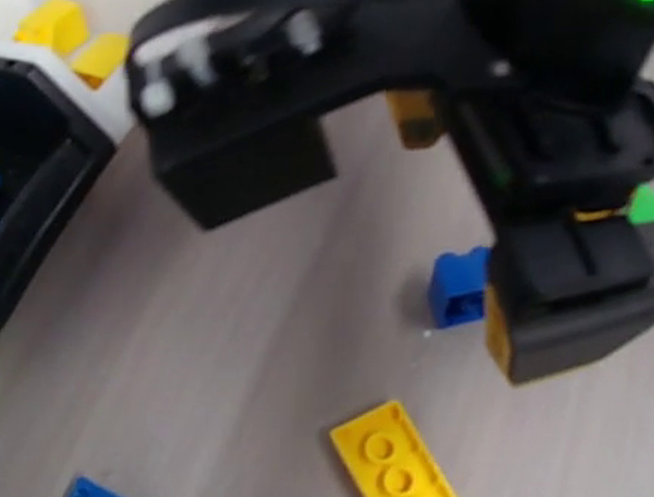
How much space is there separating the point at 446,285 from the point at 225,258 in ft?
0.371

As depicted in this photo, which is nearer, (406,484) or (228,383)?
(406,484)

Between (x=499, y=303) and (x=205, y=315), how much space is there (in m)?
0.172

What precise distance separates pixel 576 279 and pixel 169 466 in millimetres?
192

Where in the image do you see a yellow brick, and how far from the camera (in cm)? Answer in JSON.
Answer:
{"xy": [398, 481], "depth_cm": 24.2}

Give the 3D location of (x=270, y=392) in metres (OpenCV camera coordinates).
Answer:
(-0.025, 0.064, 0.273)

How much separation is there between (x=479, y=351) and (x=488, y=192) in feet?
0.482

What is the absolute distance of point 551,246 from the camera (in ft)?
0.476

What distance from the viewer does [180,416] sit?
26.7cm

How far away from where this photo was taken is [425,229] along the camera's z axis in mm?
316

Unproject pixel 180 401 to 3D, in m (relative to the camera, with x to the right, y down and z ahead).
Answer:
(-0.066, 0.069, 0.271)

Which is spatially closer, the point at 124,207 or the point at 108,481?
the point at 108,481

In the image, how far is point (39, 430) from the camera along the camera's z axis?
0.264 meters

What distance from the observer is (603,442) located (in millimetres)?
251

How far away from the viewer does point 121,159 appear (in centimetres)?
35.1

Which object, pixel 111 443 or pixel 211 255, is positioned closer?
pixel 111 443

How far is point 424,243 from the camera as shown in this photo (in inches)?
12.28

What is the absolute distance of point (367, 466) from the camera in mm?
246
